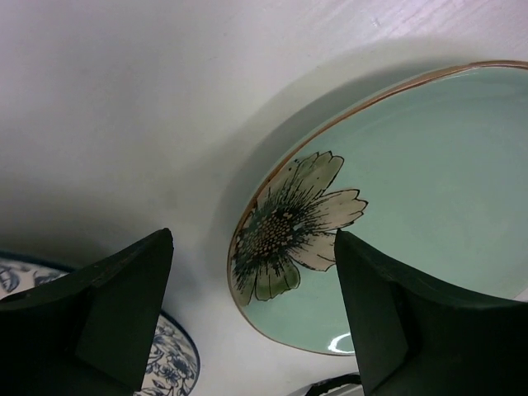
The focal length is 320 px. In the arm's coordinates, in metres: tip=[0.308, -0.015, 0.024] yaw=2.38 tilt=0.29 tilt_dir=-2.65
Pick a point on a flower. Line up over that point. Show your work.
Flower: pixel (292, 216)
Where the gripper would land: (252, 238)
Offset right in the image ≈ 0.019 m
Offset up in the image ≈ 0.003 m
Image right, in the arm's axes = (cos(yaw), sin(yaw)) = (cos(2.38), sin(2.38)) = (-0.724, 0.690)
Image up, in the arm's axes = (-sin(yaw), cos(yaw)) = (-0.690, -0.724)
Move = offset right · image right + offset up · image up = 0.019 · (-0.724, 0.690) + 0.003 · (-0.690, -0.724) = (-0.016, 0.011) m
New position = tip + move = (0.308, -0.015) + (-0.016, 0.011) = (0.292, -0.004) m
Length of the move = √((-0.016)² + 0.011²) = 0.019 m
Already lined up (within 0.02 m)? 0.019 < 0.02, so yes
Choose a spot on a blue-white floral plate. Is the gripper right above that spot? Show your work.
Blue-white floral plate: pixel (173, 367)
Where the gripper would land: (252, 238)
Offset right in the image ≈ -0.059 m
Offset up in the image ≈ -0.120 m
Image right, in the arm's axes = (cos(yaw), sin(yaw)) = (cos(2.38), sin(2.38)) = (-0.724, 0.690)
Image up, in the arm's axes = (-sin(yaw), cos(yaw)) = (-0.690, -0.724)
Move = offset right · image right + offset up · image up = -0.059 · (-0.724, 0.690) + (-0.120) · (-0.690, -0.724) = (0.126, 0.046) m
New position = tip + move = (0.308, -0.015) + (0.126, 0.046) = (0.434, 0.031) m
Length of the move = √(0.126² + 0.046²) = 0.134 m
Lined up (within 0.02 m)? 0.134 ≥ 0.02, so no
